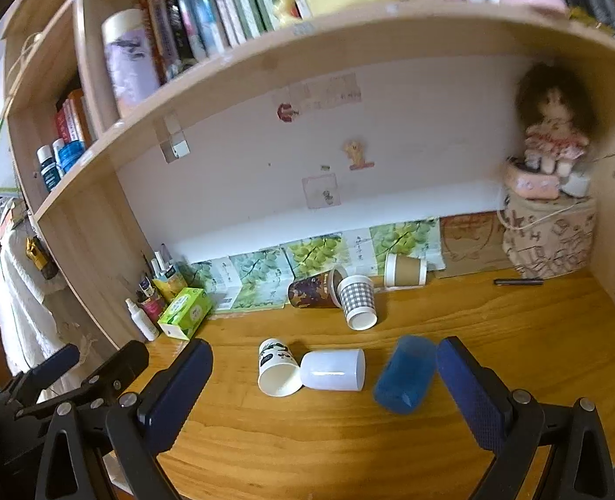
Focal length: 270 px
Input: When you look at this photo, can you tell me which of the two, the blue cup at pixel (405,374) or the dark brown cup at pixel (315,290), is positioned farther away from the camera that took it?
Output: The dark brown cup.
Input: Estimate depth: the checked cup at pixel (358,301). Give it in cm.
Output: 45.0 cm.
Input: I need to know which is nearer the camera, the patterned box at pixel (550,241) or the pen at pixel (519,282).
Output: The patterned box.
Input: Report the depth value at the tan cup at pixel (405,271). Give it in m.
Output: 0.490 m.
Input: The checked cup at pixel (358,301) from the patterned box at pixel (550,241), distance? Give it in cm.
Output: 38.3 cm.
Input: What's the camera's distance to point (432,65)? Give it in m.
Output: 0.365 m.
